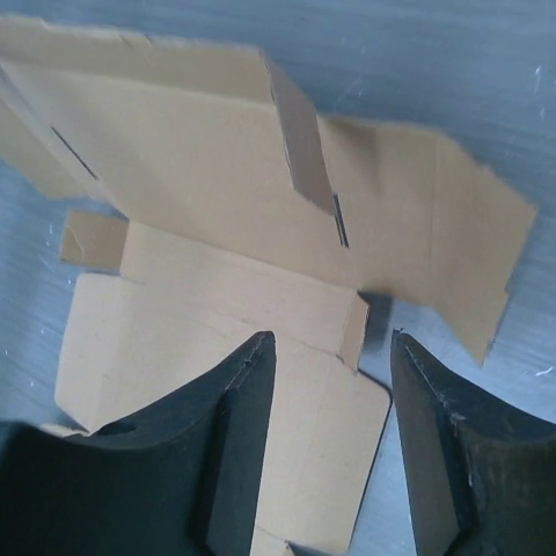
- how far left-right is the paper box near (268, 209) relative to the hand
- 4.7 centimetres left, approximately.
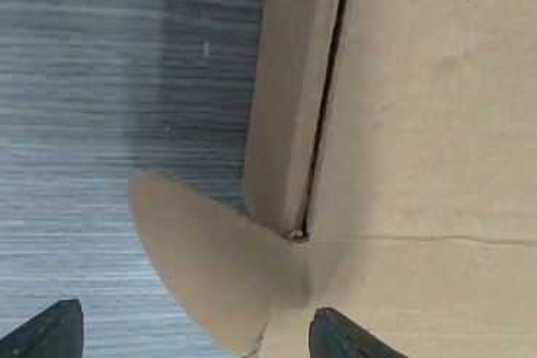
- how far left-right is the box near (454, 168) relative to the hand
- 6.6 centimetres right, approximately.
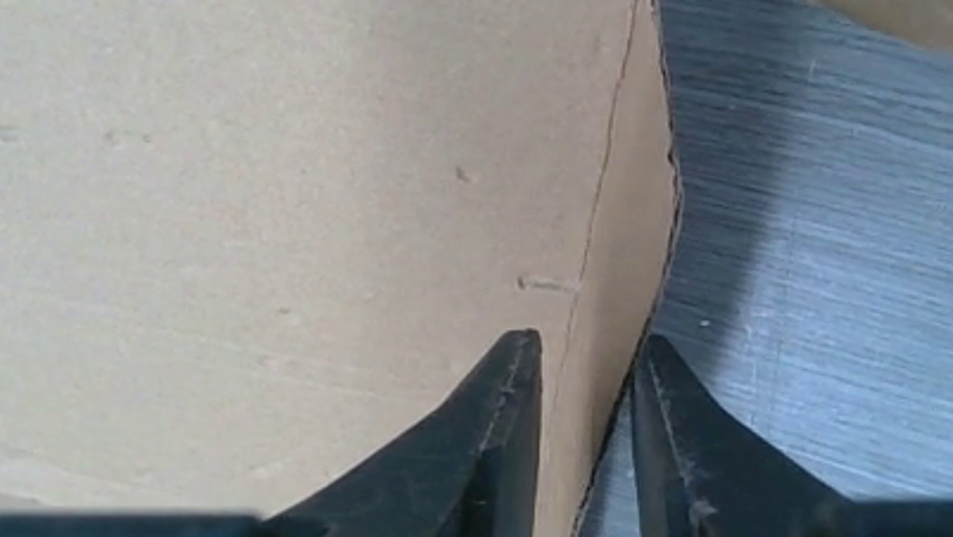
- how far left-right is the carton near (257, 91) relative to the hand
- 8.4 centimetres left, approximately.
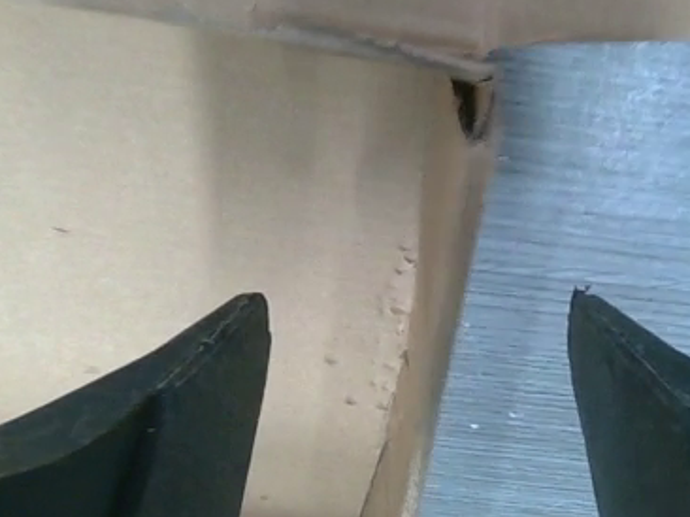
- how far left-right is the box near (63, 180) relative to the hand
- 8.5 centimetres left, approximately.
